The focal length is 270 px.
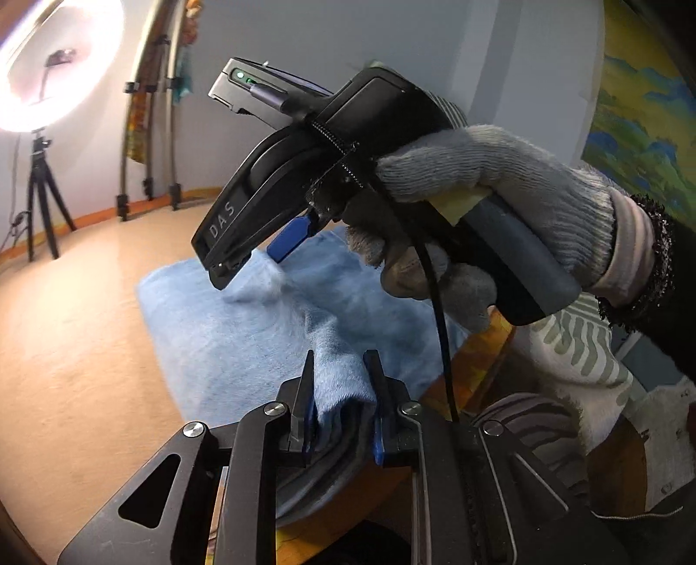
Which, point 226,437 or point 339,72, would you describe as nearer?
point 226,437

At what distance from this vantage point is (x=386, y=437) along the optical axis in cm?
7.3

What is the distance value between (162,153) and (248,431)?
0.584 metres

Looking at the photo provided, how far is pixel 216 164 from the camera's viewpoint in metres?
0.519

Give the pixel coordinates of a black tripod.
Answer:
(41, 204)

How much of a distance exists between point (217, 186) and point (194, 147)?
0.115 metres

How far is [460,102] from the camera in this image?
2.798ft

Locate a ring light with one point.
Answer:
(52,65)

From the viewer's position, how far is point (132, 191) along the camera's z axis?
1.295 ft

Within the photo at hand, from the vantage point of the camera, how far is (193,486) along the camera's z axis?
47mm

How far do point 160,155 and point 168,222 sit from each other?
18.9 centimetres

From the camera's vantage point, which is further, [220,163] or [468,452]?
[220,163]

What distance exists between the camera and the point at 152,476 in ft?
0.147

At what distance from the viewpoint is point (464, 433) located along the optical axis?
69mm

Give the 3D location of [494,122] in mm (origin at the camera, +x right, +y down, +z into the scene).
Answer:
(759, -835, 1014)

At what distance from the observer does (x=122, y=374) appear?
162 mm

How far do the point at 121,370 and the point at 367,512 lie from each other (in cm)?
22.9

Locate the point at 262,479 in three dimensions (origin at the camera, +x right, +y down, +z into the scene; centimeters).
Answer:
(-2.0, 4.7, 5.1)
